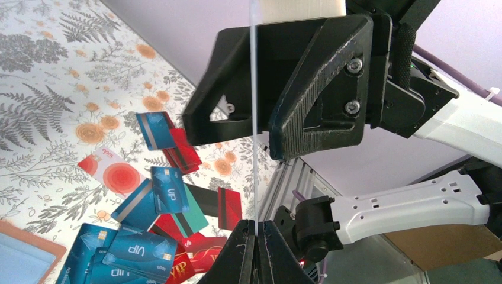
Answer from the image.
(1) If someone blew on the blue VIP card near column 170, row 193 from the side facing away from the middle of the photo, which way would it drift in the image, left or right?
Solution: right
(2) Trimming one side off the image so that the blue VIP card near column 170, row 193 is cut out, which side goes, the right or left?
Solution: left
